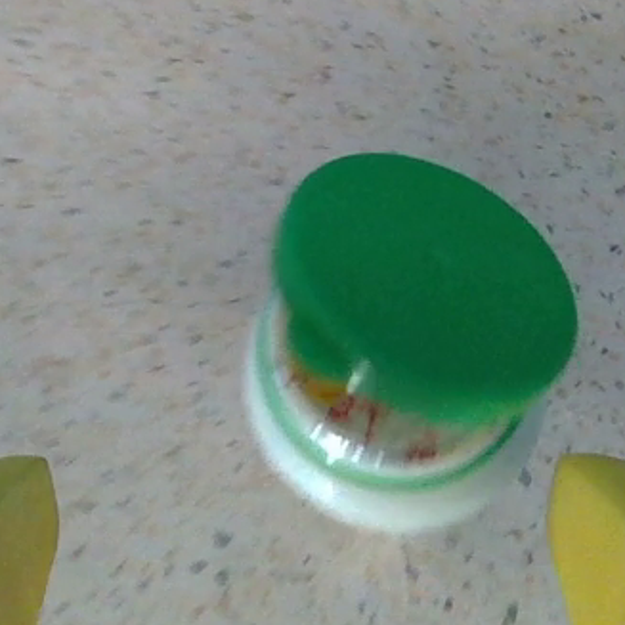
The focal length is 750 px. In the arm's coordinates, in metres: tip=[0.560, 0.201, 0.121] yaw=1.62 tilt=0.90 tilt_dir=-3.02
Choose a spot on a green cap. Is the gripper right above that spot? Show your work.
Green cap: at (411, 344)
Spot straight below the gripper: (337, 531)
Offset right in the image ≈ 0.014 m
Offset up in the image ≈ 0.014 m
Image right, in the arm's axes = (cos(yaw), sin(yaw)) = (cos(1.62), sin(1.62)) = (-0.049, 0.999)
Image up, in the arm's axes = (-sin(yaw), cos(yaw)) = (-0.999, -0.049)
Move = offset right × image right + offset up × image up = 0.014 × (-0.049, 0.999) + 0.014 × (-0.999, -0.049) = (-0.015, 0.013) m
Goal = tip + move = (0.560, 0.201) + (-0.015, 0.013) = (0.545, 0.214) m
Length of the move = √((-0.015)² + 0.013²) = 0.01985 m
Lined up (within 0.02 m)? 0.01985 < 0.02, so yes
